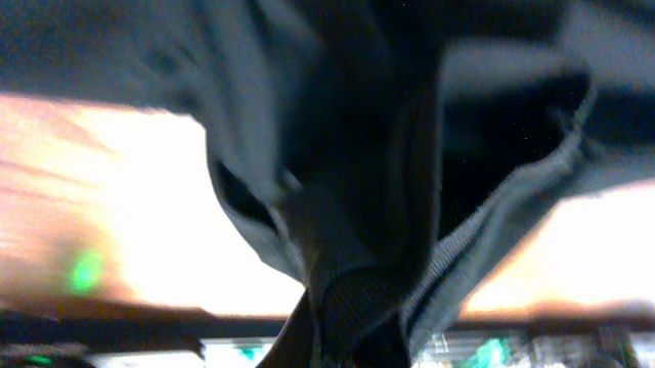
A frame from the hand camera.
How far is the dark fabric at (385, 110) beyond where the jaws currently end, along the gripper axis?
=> 8.0cm
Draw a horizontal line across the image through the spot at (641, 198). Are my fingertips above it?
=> no
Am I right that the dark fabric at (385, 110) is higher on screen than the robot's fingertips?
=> yes
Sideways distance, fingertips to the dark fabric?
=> right 2.6cm
